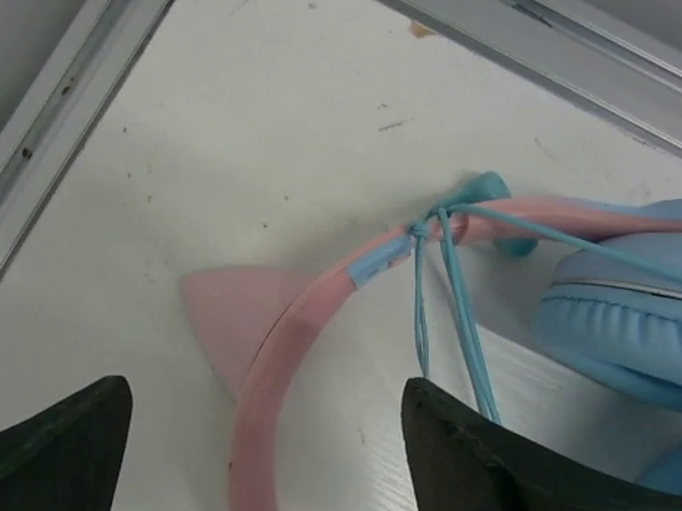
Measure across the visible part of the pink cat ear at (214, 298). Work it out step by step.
Actual size ≈ 3.7 cm
Edges: (183, 278), (267, 333)
Apparent size = sqrt((267 - 183)^2 + (333 - 278)^2) = 100 px
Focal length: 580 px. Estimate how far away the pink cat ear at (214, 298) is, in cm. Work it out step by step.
Distance = focal length * actual size / apparent size = 580 * 3.7 / 100 = 21.5 cm
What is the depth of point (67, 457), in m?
0.11
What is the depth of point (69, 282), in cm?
21.2
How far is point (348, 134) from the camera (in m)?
0.22
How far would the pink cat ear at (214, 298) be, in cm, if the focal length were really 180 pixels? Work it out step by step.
Distance = focal length * actual size / apparent size = 180 * 3.7 / 100 = 6.7 cm
